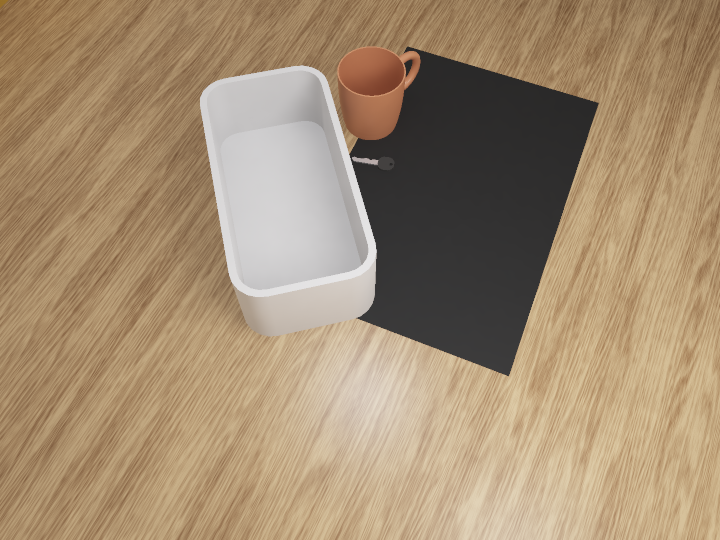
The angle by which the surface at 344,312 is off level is 90 deg.
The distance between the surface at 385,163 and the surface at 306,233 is 13.9 cm.
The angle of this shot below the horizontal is 61 deg.
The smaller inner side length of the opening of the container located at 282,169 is 13.1 cm.
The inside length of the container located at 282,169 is 27.2 cm.
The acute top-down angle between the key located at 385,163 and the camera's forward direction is 78 deg.
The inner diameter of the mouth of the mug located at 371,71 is 7.7 cm.
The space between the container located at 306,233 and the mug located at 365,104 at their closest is 1.6 cm.
